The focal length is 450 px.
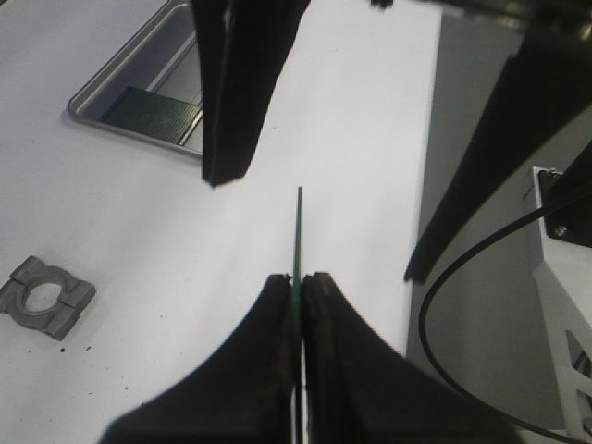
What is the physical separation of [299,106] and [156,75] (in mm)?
148

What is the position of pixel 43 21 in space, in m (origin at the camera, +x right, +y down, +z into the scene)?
(-0.275, -0.195, 0.496)

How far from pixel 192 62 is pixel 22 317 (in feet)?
0.996

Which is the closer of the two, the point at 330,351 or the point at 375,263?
the point at 330,351

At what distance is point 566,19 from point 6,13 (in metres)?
0.572

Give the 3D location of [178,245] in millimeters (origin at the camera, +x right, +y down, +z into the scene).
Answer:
(-90, 33, 345)

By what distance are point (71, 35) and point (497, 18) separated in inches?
19.21

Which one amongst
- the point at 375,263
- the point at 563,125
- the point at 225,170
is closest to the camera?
the point at 563,125

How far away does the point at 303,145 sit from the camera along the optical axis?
432 millimetres

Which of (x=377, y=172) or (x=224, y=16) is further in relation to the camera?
(x=377, y=172)

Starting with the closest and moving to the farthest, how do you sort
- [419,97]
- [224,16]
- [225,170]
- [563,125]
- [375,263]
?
[563,125]
[224,16]
[225,170]
[375,263]
[419,97]

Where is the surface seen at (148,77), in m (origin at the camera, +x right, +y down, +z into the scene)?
(-0.149, -0.125, 0.460)

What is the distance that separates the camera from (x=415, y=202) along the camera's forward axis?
40.6cm

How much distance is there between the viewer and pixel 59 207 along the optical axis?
1.153 feet

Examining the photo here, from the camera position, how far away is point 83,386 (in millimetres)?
274

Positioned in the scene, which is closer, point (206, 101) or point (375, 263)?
point (206, 101)

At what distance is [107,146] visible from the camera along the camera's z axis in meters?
0.397

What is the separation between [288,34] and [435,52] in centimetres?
47.0

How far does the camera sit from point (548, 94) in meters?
0.103

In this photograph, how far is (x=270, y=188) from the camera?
393 mm

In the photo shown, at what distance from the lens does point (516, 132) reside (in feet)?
0.360

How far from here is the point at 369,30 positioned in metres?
0.581

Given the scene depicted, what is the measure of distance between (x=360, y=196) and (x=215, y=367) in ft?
1.092
